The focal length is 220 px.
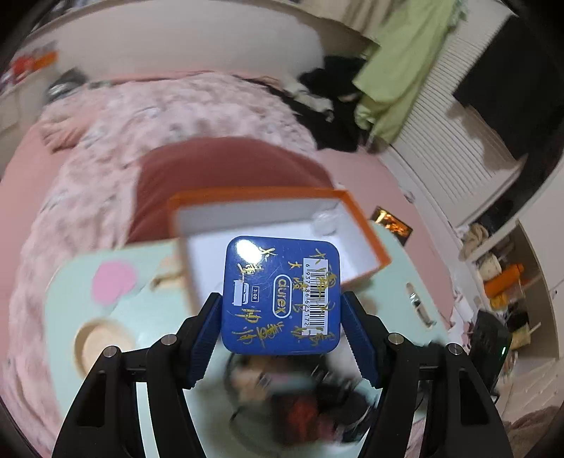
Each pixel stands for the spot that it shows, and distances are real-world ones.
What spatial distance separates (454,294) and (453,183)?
1.502ft

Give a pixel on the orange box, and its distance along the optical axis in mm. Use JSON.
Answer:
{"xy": [366, 225], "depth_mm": 273}

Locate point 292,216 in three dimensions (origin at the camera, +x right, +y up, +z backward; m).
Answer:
(0.014, 0.032, -0.297)

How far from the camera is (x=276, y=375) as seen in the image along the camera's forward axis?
0.169 metres

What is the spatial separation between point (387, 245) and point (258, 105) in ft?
2.489

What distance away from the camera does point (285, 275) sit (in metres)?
0.096

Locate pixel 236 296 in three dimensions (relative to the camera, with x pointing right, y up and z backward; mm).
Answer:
(-20, -25, -91)

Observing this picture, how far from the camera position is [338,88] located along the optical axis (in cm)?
93.6

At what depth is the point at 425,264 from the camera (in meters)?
0.655

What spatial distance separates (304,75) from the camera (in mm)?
992

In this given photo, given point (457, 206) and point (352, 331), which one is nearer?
point (352, 331)

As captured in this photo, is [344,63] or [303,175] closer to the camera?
[303,175]

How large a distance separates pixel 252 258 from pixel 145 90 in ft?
2.319

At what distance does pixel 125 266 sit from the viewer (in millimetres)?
196

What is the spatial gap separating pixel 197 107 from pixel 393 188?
0.843 meters

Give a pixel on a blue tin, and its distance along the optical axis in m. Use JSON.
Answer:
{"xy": [281, 295], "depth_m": 0.092}

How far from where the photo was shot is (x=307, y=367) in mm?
181

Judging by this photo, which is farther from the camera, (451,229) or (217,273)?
(451,229)

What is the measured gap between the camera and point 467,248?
0.650 m
